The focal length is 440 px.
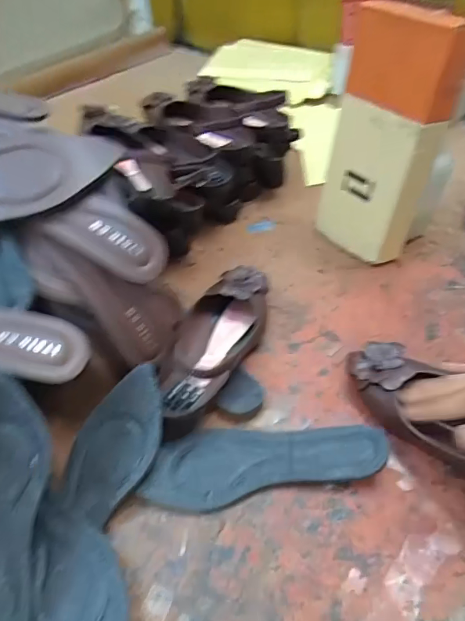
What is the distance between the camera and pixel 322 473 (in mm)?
400

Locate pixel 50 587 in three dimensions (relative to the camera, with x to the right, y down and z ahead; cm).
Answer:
(-14.7, 22.4, 33.6)

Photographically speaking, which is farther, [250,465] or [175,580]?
[250,465]

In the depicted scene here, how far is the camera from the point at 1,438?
33.7cm

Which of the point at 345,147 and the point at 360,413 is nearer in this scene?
the point at 360,413

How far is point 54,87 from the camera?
123.6 centimetres

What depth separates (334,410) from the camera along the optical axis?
0.467 meters

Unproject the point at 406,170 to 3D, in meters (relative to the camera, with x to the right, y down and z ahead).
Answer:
(0.205, -0.164, 0.542)

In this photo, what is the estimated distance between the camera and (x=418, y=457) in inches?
16.68

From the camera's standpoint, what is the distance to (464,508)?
38.7 centimetres

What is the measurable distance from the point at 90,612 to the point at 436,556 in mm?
282

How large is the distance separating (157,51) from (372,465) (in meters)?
1.310

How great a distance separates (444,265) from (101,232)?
47.7 centimetres

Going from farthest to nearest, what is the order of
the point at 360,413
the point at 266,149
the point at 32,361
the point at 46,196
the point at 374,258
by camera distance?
the point at 266,149
the point at 374,258
the point at 360,413
the point at 46,196
the point at 32,361

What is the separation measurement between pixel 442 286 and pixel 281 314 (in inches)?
8.70

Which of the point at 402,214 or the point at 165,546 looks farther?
the point at 402,214

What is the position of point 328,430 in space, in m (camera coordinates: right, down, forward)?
(0.094, 0.118, 0.428)

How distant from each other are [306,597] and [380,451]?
0.139 m

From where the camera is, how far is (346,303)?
57.9 cm

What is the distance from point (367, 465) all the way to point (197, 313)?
0.263 m

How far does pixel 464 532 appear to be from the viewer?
14.60 inches

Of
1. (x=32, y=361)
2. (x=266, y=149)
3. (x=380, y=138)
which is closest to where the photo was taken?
(x=32, y=361)

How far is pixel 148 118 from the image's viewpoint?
71.0 cm
